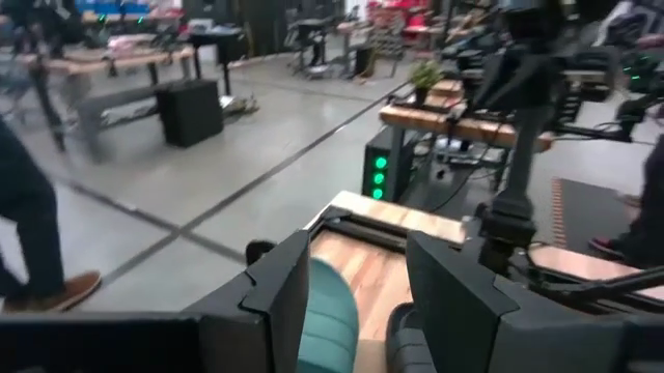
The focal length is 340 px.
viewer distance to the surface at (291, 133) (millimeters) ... 3702
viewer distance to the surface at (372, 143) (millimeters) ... 2246
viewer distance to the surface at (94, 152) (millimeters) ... 2891
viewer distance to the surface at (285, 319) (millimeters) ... 69
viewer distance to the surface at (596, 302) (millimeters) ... 569
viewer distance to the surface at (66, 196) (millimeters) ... 2474
